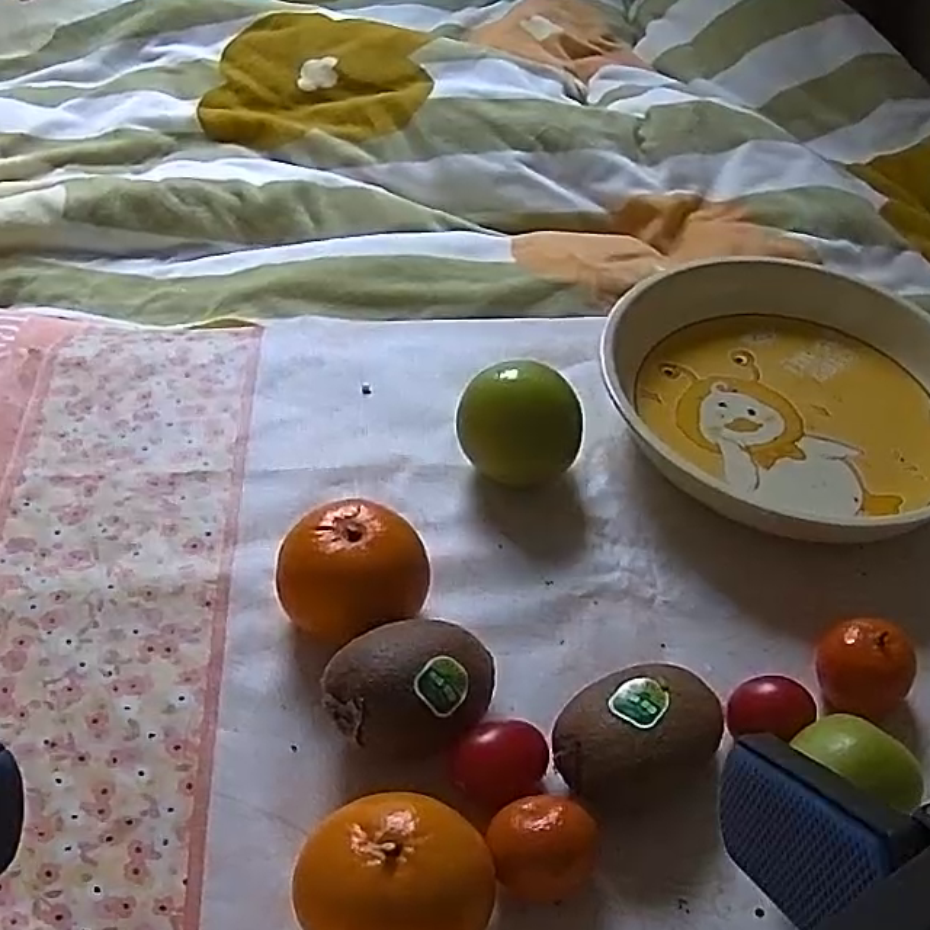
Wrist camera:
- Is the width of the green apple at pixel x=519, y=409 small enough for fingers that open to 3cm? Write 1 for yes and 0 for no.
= 0
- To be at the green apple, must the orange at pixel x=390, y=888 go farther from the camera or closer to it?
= farther
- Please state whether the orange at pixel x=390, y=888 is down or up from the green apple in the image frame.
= down
